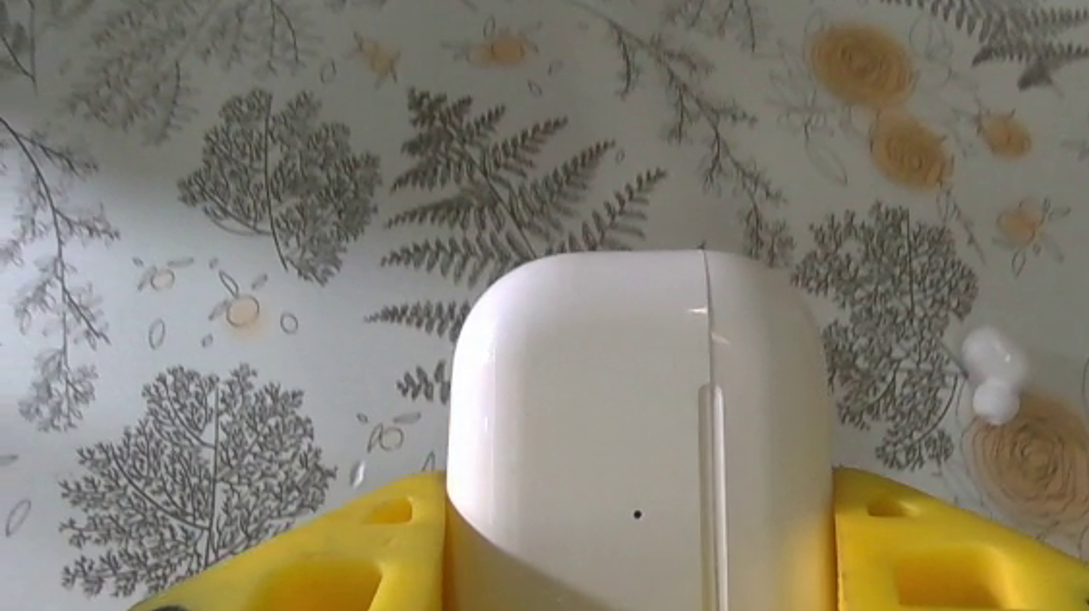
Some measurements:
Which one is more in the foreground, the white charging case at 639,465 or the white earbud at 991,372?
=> The white charging case
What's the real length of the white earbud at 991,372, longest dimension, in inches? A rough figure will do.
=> 1 inch
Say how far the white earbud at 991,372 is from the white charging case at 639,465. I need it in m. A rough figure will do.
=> 0.17 metres
